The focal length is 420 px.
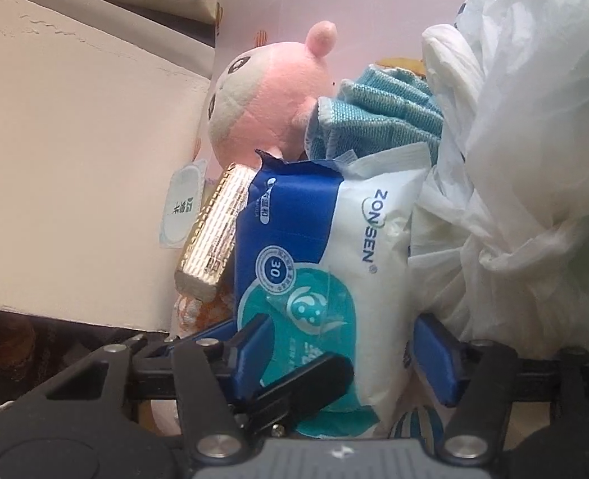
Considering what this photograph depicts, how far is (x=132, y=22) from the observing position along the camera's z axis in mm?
395

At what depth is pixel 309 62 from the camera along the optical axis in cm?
24.3

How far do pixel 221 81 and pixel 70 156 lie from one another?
0.633 feet

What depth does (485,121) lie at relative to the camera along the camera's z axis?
0.083m

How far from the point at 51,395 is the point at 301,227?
0.118 meters

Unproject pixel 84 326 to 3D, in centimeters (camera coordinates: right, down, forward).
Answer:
(-21.2, 8.7, 37.9)

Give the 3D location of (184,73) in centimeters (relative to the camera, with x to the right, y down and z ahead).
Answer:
(-12.8, -18.4, 43.9)

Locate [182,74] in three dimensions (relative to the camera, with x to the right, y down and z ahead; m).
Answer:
(-0.130, -0.183, 0.438)

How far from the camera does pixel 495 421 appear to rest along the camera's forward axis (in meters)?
0.060

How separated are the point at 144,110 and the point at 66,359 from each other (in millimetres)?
441

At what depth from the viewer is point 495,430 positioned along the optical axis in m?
0.058

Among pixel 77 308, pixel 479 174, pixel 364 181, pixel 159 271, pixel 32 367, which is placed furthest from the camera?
pixel 32 367

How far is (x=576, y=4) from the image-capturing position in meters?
0.059

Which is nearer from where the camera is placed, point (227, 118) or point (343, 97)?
point (343, 97)

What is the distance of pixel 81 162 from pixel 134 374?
1.139ft

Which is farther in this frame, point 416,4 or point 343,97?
point 416,4

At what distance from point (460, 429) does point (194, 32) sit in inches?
20.21

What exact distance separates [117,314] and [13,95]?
0.237m

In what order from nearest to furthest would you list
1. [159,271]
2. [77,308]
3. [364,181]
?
[364,181] → [77,308] → [159,271]

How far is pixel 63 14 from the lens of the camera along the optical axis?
0.338 metres

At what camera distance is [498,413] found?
6.2 centimetres

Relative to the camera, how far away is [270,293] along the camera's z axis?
18.2cm

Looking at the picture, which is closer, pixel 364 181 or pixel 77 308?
pixel 364 181
